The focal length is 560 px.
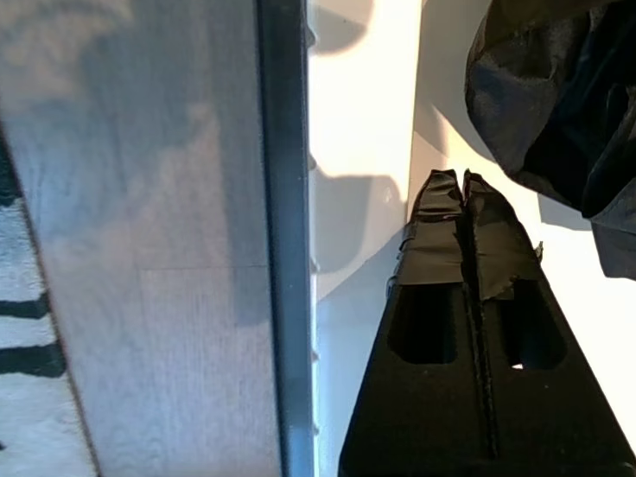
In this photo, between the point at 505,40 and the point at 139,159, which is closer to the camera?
the point at 505,40

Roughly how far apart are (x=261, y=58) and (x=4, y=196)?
0.834ft

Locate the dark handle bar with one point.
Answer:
(283, 211)

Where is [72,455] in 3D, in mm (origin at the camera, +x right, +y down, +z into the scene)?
(-268, 241, 673)

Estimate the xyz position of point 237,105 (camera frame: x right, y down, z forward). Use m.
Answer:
(-0.069, -0.118, 0.507)

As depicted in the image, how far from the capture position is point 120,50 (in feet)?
1.584

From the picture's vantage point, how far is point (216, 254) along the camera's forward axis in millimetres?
575

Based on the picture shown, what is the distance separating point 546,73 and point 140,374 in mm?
579

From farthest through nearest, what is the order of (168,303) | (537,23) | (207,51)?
1. (168,303)
2. (207,51)
3. (537,23)

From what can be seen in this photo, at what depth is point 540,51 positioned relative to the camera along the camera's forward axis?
0.152m

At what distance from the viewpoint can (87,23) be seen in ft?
1.549

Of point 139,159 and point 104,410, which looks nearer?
point 139,159

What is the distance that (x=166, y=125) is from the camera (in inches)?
20.17

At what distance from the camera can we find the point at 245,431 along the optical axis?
0.685m

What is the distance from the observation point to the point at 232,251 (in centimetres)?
57.4

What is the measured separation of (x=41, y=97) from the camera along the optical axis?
0.498 meters

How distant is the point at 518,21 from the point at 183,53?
1.282 feet

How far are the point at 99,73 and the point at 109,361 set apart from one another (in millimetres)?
301
